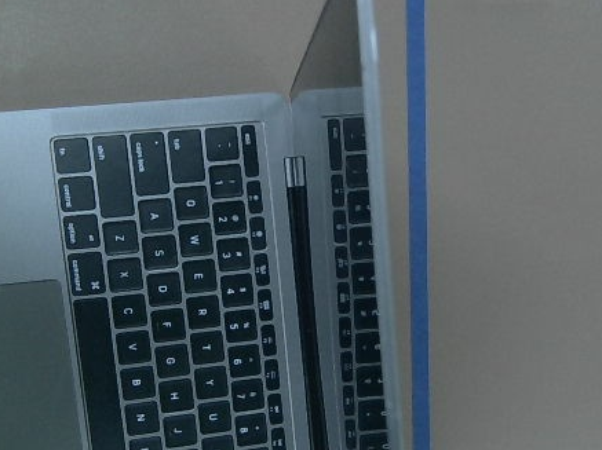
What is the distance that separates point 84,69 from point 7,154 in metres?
0.058

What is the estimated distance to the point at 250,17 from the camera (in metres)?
0.337

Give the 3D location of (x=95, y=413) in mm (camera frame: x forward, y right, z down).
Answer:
(328, -106, 97)

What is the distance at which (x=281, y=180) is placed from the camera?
333mm

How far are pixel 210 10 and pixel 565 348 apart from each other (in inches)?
10.71

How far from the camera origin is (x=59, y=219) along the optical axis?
1.054 feet

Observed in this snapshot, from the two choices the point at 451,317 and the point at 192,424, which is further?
the point at 451,317

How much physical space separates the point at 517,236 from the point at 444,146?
6.6 centimetres

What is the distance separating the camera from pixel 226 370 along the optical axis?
33.5cm

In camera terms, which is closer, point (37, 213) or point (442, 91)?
point (37, 213)

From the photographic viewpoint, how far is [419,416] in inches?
14.14

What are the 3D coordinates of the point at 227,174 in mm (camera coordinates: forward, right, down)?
(329, -37, -26)

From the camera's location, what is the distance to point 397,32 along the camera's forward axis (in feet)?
1.126

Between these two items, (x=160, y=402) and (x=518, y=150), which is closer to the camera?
(x=160, y=402)

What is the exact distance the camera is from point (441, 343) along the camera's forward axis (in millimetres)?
358

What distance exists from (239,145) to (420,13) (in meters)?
0.120

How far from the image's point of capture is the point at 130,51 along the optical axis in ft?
1.092

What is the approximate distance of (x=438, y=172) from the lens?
13.82 inches

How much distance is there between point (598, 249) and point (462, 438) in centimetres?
13.4

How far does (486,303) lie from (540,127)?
102mm

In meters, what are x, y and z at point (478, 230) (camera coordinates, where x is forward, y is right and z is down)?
(0.355, 0.099, 0.003)
